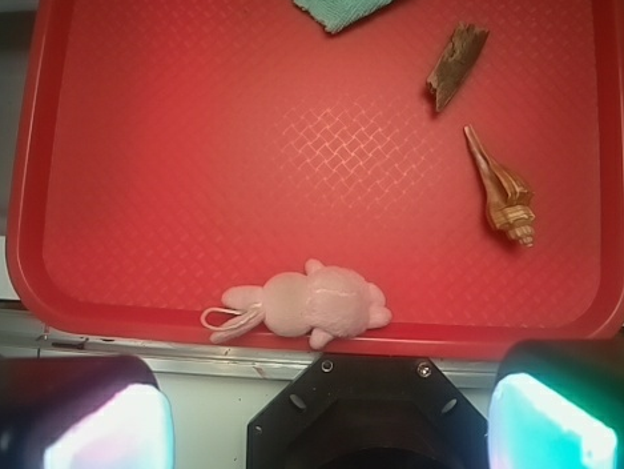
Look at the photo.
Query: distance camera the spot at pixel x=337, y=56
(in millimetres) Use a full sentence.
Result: In camera coordinates, the spot at pixel x=337, y=56 has a depth of 297 mm.
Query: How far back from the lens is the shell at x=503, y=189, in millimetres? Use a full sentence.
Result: The shell at x=503, y=189 appears at a camera distance of 267 mm.
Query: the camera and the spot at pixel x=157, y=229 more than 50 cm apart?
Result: No
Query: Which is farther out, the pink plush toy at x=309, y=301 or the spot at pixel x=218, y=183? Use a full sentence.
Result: Of the two, the pink plush toy at x=309, y=301 and the spot at pixel x=218, y=183, the farther is the spot at pixel x=218, y=183.
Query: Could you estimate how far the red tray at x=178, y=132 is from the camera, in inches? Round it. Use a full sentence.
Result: Measured from the camera, the red tray at x=178, y=132 is 12 in away.
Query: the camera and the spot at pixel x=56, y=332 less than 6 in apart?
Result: No
